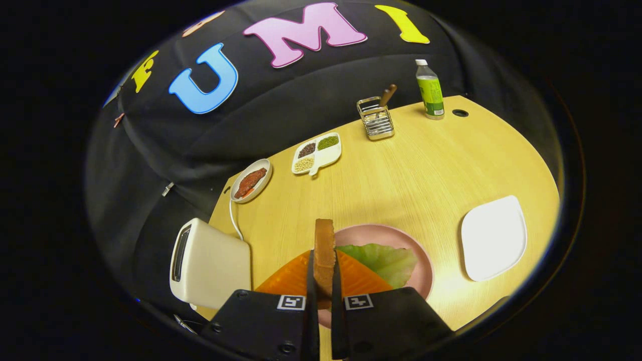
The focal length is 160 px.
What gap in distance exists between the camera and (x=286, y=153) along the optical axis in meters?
0.62

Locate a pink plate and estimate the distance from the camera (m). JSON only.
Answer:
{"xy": [373, 233], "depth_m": 0.226}

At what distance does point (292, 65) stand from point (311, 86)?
121 mm

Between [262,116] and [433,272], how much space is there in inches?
27.72

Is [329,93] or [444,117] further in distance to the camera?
[329,93]

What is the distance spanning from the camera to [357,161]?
1.283ft

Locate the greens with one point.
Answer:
(386, 260)

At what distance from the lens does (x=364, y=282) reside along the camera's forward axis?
89 mm

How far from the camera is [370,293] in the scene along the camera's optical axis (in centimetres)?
7.5

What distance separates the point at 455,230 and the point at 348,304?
217 mm

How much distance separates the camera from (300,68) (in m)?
0.41

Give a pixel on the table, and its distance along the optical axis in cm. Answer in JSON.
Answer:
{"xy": [416, 170], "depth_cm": 28.9}

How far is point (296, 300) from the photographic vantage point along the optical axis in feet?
0.21

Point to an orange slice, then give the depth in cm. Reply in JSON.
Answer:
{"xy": [358, 281], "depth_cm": 9.0}

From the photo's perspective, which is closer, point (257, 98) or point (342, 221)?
point (342, 221)

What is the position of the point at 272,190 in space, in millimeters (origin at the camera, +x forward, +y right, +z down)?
(485, -162, 11)

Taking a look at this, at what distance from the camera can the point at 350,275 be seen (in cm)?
9.9

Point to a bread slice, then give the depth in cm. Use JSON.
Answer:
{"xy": [324, 253], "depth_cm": 11.0}

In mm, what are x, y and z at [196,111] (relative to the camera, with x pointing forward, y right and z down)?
(467, -556, -375)

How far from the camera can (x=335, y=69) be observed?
424mm

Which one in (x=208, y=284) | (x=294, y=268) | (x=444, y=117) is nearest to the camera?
(x=294, y=268)

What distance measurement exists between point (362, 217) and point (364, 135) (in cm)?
30.4
